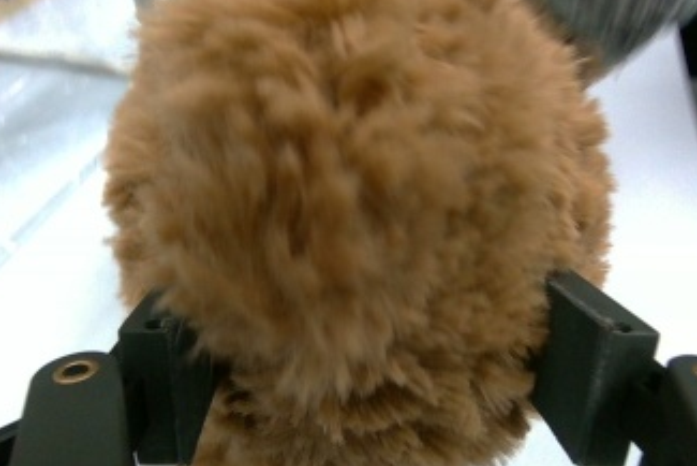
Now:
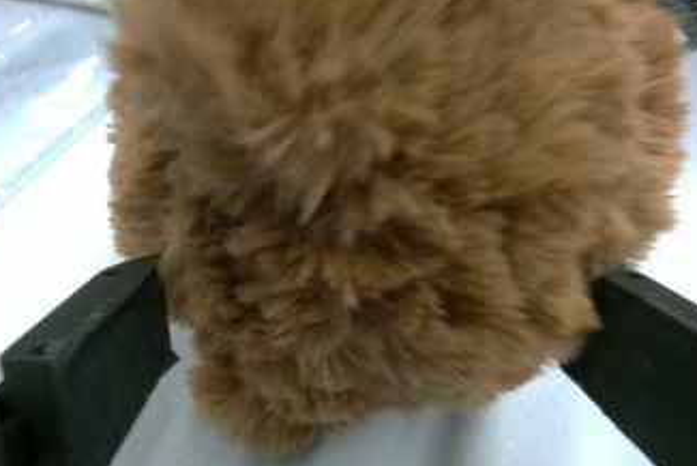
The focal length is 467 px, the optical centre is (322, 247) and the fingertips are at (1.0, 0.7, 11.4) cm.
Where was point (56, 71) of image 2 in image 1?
[51, 128]
